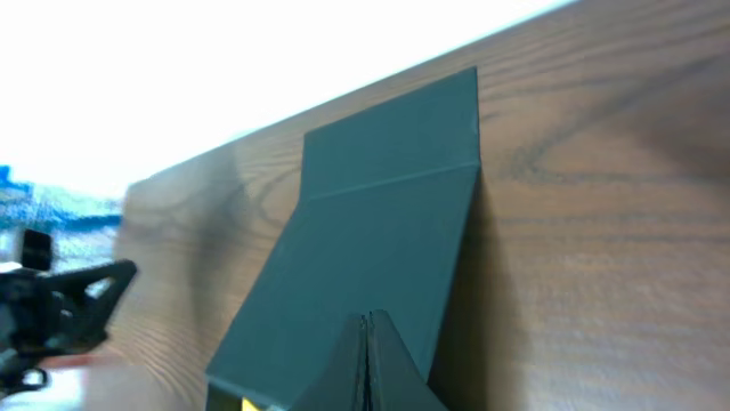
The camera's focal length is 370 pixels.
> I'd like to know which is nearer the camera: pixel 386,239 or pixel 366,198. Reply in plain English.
Between pixel 366,198 and pixel 386,239, the nearer to the camera turns out to be pixel 386,239.
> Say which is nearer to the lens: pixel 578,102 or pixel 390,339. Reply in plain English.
Comparing how far pixel 578,102 and pixel 390,339 are from the camera, the nearer is pixel 390,339.
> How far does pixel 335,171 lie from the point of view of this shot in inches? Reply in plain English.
Pixel 335,171 appears at a camera distance of 14.1 inches.
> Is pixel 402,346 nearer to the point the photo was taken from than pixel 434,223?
yep
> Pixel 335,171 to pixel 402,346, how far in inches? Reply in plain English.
Measured in 3D, the distance from pixel 335,171 to pixel 402,346 is 11.5 inches.
